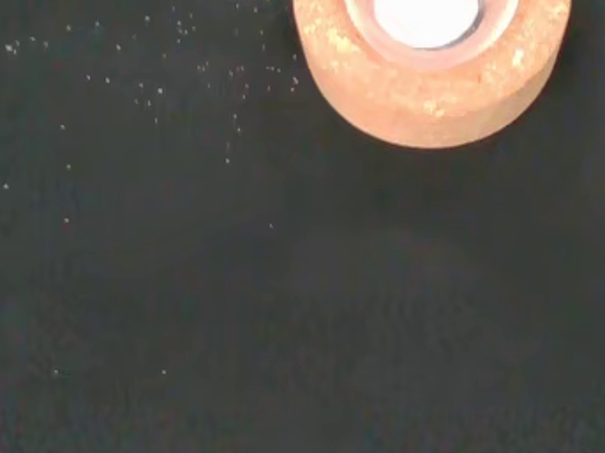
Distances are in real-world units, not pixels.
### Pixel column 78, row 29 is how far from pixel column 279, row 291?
4.2 in

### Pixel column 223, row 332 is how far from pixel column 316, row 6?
3.8 in

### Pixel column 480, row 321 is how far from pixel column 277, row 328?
2.3 in

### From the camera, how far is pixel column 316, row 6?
11.8 in

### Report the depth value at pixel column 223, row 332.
12.3 in

